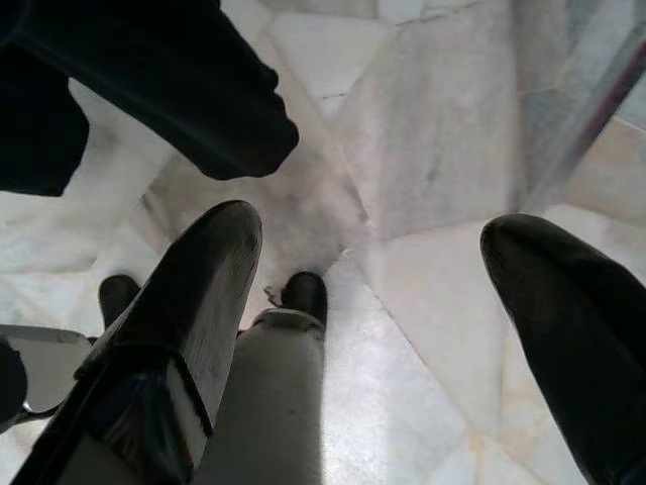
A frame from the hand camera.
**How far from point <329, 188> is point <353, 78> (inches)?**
6.9 in

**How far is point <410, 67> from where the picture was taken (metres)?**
0.629 m

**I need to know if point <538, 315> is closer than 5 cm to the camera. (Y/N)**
N

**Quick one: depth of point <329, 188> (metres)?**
0.634 m

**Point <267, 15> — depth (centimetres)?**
64.6 cm

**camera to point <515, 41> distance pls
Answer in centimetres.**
61.7 cm

